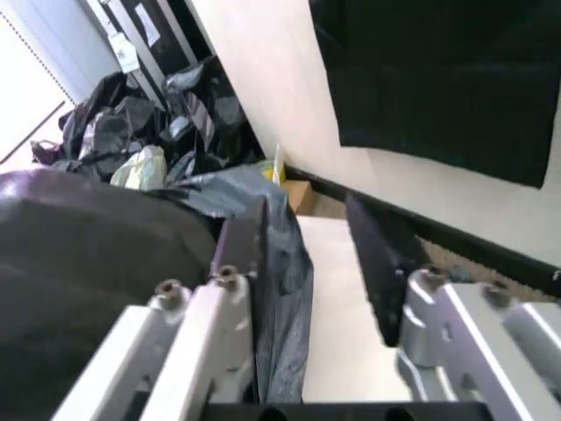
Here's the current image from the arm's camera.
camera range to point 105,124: 107 cm.
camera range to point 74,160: 110 cm.
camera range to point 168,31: 114 cm.
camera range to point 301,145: 77 cm.
